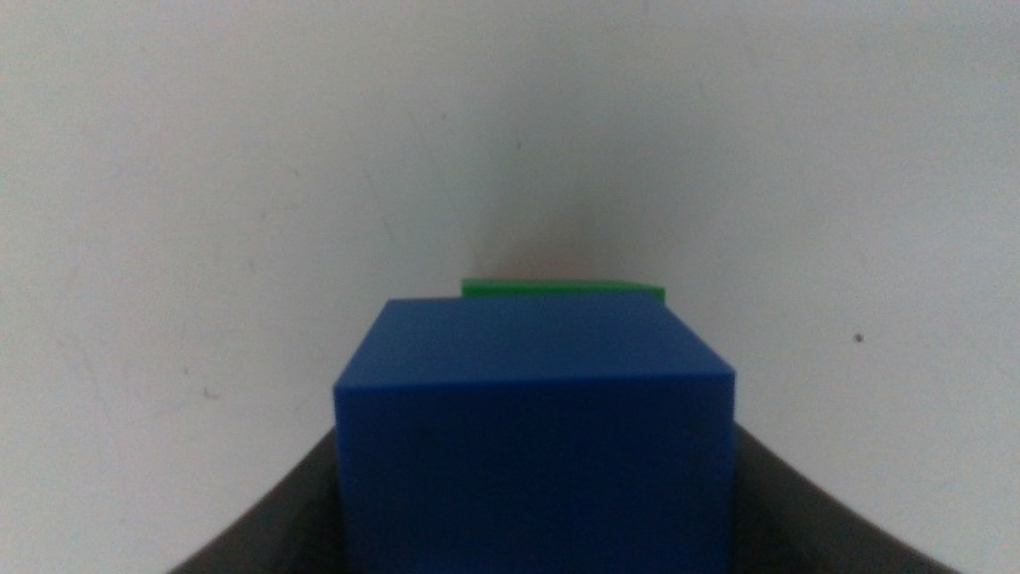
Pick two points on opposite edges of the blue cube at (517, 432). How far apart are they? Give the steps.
Physical size ≈ 5.6 cm
Opposite edges: (337, 432), (733, 432)
Apparent size = 733 − 337 = 396 px
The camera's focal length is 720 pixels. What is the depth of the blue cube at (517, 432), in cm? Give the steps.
Distance = focal length × physical size / apparent size = 720 × 5.6 / 396 = 10.2 cm
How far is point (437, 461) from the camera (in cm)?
9.8
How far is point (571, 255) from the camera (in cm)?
27.1
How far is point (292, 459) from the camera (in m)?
0.273
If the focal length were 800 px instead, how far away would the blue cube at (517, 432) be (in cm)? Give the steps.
Distance = focal length × physical size / apparent size = 800 × 5.6 / 396 = 11.3 cm
